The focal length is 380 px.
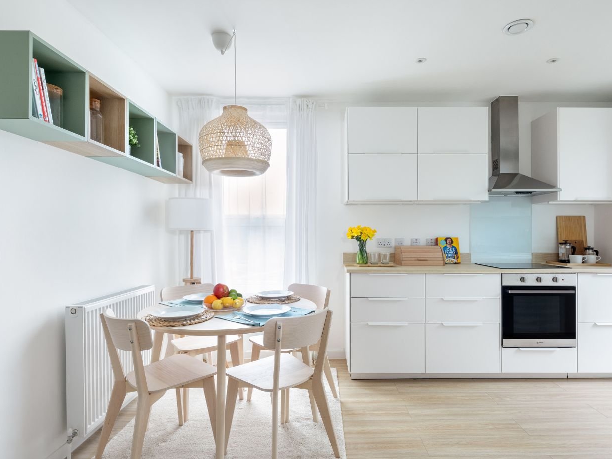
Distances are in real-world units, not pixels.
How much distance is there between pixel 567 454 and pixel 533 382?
1086 millimetres

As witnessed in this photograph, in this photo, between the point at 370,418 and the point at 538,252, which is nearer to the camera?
the point at 370,418

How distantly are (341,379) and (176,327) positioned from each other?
181cm

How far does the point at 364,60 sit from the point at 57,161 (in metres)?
2.21

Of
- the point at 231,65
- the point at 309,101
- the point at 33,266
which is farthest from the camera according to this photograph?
the point at 309,101

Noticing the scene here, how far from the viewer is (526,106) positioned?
3.75m

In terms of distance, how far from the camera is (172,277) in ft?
12.3

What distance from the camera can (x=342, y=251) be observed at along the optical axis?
3.77 meters

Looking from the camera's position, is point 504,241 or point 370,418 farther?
point 504,241

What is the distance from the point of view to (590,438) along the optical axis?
2.30 m

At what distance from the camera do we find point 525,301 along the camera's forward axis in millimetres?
3142

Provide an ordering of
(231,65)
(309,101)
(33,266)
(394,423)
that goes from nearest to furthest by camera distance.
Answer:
1. (33,266)
2. (394,423)
3. (231,65)
4. (309,101)

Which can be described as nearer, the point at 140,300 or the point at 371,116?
the point at 140,300

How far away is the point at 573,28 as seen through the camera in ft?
8.00

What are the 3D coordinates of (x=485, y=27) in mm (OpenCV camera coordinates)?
(1159, -1302, 2427)

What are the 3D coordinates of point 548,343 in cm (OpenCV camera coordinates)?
(202, 95, 313)

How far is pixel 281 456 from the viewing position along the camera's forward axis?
2.09 m

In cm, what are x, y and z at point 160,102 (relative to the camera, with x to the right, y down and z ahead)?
(-133, -117, 347)

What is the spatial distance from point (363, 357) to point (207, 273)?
1.65 metres

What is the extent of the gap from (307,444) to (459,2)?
270 centimetres

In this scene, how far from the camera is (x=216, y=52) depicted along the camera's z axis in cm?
278

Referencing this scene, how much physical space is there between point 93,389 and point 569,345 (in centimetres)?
355

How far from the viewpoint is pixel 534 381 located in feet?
10.4
